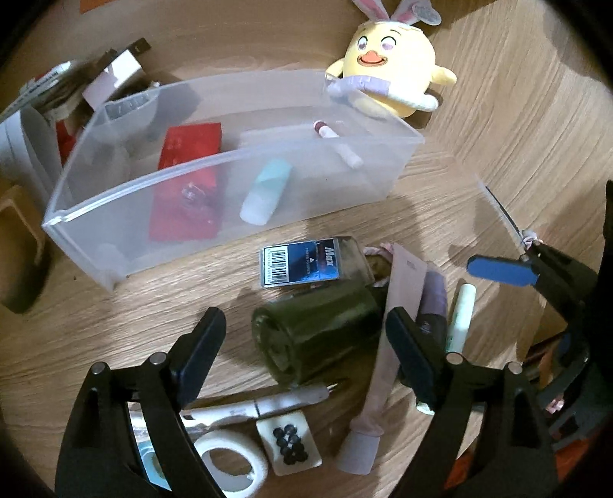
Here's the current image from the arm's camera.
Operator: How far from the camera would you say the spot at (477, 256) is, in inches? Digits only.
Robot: 5.4
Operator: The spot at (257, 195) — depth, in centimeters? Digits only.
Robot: 13.4
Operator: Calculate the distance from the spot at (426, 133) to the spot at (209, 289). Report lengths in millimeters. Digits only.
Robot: 412
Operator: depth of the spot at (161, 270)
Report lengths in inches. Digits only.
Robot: 5.5
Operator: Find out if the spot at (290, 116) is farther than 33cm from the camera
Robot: no
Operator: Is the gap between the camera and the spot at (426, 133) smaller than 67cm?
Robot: yes
